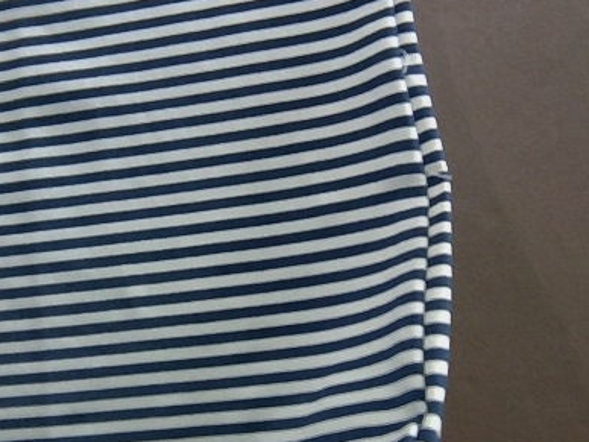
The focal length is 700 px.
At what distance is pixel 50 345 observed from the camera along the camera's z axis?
0.663 feet

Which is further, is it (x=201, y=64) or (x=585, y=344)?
(x=201, y=64)

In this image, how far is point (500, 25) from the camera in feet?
0.67

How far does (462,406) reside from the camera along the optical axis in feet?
0.61

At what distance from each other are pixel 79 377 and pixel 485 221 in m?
0.12

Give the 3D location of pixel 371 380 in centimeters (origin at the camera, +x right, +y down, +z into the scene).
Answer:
(2.0, 4.2, 18.3)

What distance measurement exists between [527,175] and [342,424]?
8.5 cm

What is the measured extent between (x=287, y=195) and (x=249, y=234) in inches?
0.61

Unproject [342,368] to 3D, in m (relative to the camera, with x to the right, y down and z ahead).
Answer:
(0.013, 0.040, 0.187)

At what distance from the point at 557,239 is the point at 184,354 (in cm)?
10.8

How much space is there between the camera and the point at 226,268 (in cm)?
19.9

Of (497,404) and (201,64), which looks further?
(201,64)

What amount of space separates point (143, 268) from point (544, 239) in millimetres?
113

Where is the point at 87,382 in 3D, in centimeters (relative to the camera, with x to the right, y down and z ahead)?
(-5.9, 4.6, 19.8)

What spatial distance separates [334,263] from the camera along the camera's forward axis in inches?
7.65

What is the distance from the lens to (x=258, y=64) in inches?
8.32

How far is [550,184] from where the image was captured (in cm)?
19.4

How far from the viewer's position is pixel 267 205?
7.92 inches

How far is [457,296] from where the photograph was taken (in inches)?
7.58

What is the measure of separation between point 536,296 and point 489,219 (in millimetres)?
25

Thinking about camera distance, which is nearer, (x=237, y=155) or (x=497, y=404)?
(x=497, y=404)
